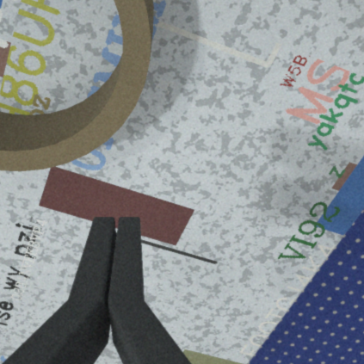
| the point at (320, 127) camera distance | 0.203 metres |
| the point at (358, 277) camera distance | 1.110 metres |
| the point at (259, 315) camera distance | 0.264 metres |
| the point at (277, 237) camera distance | 0.235 metres |
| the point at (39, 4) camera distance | 0.176 metres |
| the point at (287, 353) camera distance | 1.250 metres |
